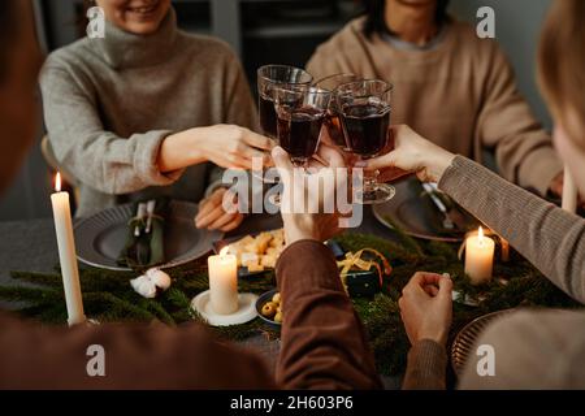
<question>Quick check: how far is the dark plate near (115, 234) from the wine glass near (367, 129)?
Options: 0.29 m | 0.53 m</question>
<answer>0.53 m</answer>
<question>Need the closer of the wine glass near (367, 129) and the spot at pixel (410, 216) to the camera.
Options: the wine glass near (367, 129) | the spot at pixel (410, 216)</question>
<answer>the wine glass near (367, 129)</answer>
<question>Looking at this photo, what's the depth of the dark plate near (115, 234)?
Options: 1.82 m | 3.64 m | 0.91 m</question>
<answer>1.82 m</answer>
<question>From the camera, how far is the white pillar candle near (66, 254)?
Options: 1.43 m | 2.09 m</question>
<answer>1.43 m</answer>
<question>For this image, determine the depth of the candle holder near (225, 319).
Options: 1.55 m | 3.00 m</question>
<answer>1.55 m</answer>
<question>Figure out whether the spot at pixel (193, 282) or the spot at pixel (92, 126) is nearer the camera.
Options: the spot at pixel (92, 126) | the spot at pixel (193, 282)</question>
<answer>the spot at pixel (193, 282)</answer>
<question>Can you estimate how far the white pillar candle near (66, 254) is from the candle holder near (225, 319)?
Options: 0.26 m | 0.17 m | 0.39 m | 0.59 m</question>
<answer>0.26 m</answer>
